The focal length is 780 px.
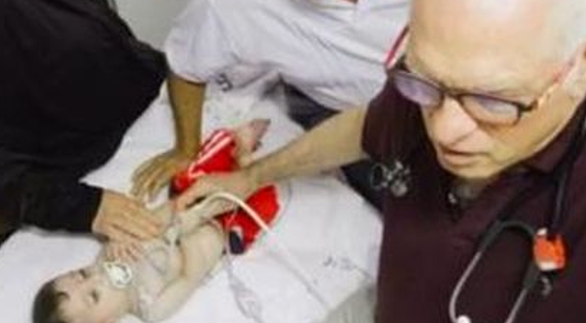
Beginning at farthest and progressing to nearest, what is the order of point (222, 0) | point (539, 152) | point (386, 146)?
1. point (222, 0)
2. point (386, 146)
3. point (539, 152)

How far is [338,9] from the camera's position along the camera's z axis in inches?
62.0

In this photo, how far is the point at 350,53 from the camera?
163 cm

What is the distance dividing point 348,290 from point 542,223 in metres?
0.57

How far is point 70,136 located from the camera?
1732mm

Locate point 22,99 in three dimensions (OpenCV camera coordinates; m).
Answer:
(-0.58, -0.13, 1.61)

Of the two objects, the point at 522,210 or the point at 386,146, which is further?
the point at 386,146

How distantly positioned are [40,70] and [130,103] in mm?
286

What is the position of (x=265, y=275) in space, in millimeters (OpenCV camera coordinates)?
(-57, 216, 1488)

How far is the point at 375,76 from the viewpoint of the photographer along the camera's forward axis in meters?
1.65

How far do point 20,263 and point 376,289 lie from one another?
706mm

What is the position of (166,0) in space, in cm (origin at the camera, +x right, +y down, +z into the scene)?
(-39, -49, 235)

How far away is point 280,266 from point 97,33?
70 centimetres

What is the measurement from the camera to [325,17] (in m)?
1.60

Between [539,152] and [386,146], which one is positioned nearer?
[539,152]

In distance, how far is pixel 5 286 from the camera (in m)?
1.44

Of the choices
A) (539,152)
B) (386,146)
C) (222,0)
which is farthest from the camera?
(222,0)

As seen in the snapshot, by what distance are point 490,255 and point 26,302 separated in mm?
865

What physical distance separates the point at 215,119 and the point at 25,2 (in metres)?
0.51

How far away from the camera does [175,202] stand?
5.05ft

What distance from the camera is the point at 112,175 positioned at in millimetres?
1720

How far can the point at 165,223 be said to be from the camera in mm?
1515
